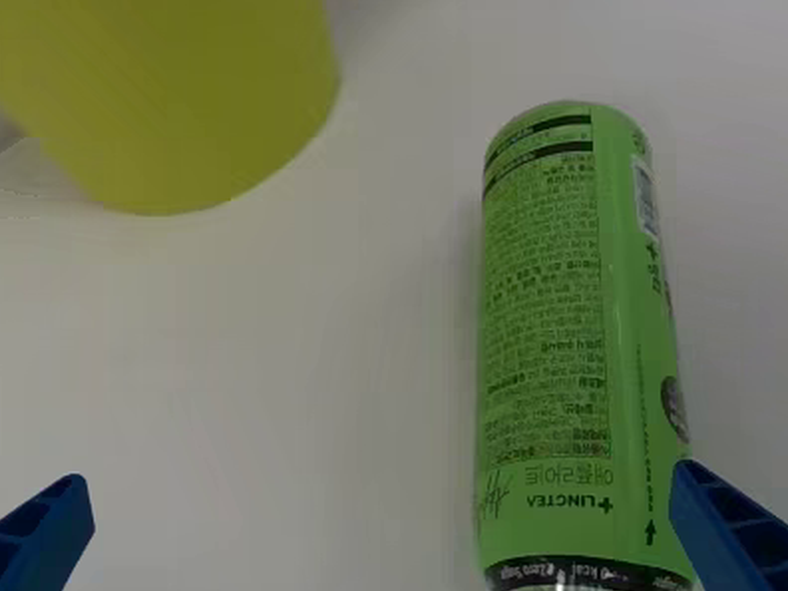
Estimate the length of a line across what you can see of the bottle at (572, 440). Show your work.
Actual size ~ 5.9 cm
Endpoints: (476, 443), (686, 437)
Size in pixels = sqrt((686 - 476)**2 + (443 - 437)**2) = 210 px
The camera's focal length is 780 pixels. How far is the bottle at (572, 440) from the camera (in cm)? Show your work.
Depth = focal length * actual size / size in pixels = 780 * 5.9 / 210 = 21.9 cm
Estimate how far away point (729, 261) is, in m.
0.29
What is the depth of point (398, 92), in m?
0.40
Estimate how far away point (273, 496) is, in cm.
28.2
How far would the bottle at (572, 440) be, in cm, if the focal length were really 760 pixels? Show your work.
Depth = focal length * actual size / size in pixels = 760 * 5.9 / 210 = 21.4 cm
